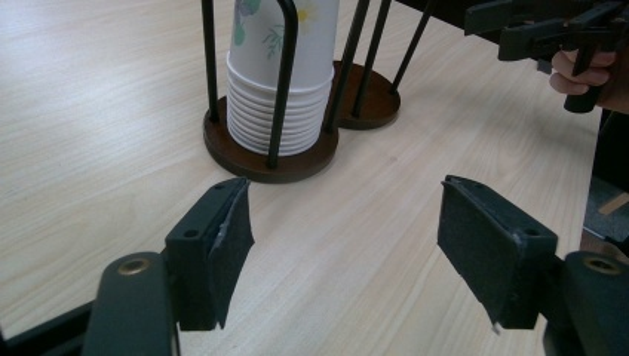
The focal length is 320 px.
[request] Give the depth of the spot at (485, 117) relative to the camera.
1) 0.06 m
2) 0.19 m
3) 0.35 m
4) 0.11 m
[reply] 3
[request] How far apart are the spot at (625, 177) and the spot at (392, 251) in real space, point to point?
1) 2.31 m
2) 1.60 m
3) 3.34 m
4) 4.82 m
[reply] 2
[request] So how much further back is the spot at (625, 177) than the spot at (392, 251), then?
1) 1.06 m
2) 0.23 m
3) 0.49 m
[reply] 1
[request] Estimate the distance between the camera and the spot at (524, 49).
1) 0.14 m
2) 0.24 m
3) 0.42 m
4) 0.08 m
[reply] 2
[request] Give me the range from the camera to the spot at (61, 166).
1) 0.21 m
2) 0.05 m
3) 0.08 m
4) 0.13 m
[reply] 1
